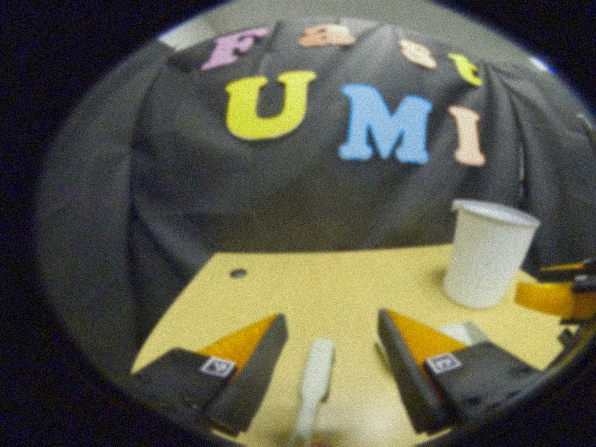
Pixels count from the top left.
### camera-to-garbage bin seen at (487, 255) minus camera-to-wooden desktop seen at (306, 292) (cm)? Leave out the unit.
-23

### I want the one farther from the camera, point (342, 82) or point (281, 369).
point (342, 82)

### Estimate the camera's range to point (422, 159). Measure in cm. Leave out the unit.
63

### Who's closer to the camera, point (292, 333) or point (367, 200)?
point (292, 333)

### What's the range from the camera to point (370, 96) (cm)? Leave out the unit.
59

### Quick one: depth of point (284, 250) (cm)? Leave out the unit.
77

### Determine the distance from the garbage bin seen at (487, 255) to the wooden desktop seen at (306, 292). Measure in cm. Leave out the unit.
47

